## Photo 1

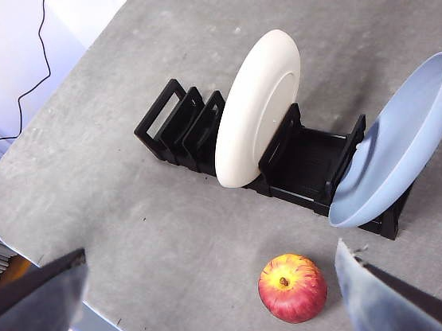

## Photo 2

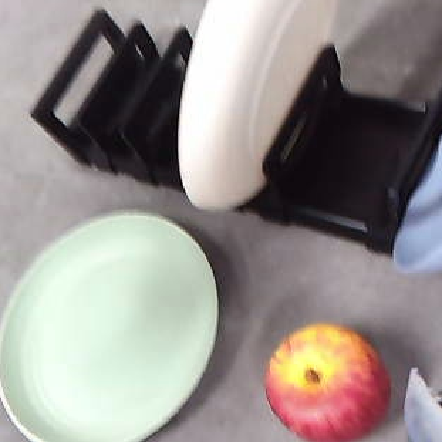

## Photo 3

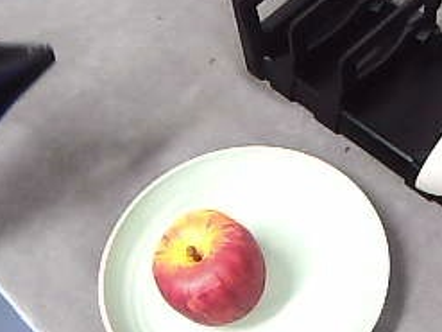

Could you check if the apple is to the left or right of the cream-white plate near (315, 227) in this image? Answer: Left
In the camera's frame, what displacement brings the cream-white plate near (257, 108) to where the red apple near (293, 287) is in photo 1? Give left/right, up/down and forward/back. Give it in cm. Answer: Right by 3.7 centimetres, then down by 18.7 centimetres, then forward by 0.2 centimetres
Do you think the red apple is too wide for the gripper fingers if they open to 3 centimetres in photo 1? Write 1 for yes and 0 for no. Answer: 1
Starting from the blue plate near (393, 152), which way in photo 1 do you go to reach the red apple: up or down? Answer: Down
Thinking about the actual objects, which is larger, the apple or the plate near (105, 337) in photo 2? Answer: The plate
